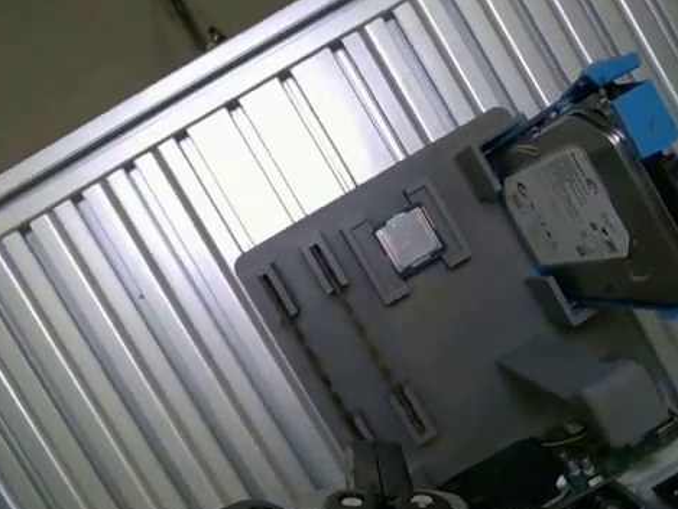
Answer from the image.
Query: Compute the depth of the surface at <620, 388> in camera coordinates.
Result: 9.3 in
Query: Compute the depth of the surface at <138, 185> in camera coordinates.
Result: 14.7 in
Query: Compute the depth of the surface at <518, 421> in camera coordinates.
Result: 14.6 in
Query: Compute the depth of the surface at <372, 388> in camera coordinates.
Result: 14.4 in
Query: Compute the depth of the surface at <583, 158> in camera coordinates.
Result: 10.1 in
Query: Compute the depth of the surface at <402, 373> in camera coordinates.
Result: 14.5 in
